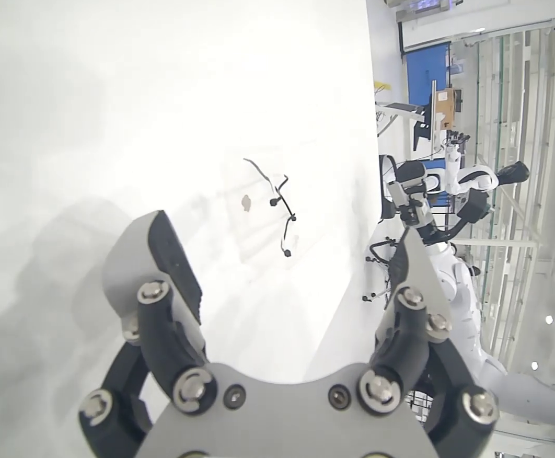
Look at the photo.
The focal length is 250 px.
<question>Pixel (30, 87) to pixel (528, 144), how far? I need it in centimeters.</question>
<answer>Around 666.3 cm.</answer>
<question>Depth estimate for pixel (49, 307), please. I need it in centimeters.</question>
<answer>Around 10.6 cm.</answer>
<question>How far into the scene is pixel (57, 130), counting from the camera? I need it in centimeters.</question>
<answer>Around 10.5 cm.</answer>
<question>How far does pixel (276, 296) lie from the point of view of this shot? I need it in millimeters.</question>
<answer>Around 261 mm.</answer>
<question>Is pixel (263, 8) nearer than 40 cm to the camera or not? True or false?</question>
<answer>True.</answer>
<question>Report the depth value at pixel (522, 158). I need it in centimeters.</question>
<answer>Around 441.4 cm.</answer>
